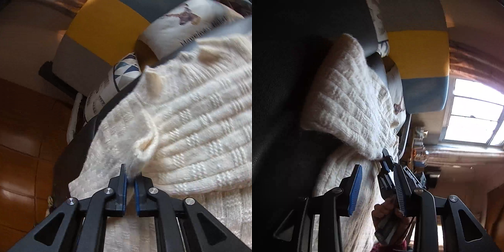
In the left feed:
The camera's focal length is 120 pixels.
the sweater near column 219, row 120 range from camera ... 8.6 centimeters
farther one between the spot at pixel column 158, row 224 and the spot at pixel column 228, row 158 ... The spot at pixel column 228, row 158
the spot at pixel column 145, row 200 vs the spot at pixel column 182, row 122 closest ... The spot at pixel column 145, row 200
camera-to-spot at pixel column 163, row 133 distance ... 12.8 centimeters
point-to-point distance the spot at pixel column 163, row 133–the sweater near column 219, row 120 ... 6.4 centimeters
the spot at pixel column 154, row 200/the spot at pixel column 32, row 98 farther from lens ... The spot at pixel column 32, row 98
